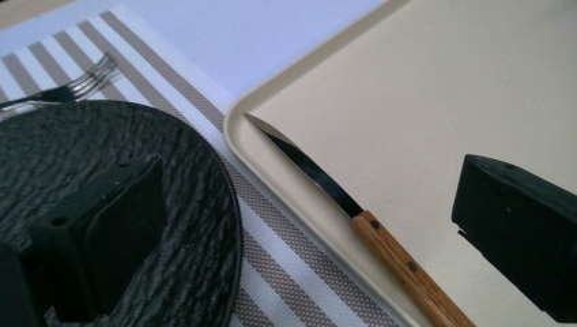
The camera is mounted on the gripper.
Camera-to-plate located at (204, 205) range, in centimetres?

16.6 centimetres

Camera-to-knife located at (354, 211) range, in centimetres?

17.2 centimetres

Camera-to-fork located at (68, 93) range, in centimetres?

23.1 centimetres

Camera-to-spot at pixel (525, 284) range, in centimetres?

7.0 centimetres

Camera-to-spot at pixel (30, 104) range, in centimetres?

22.5 centimetres

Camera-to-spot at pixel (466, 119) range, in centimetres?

21.5 centimetres

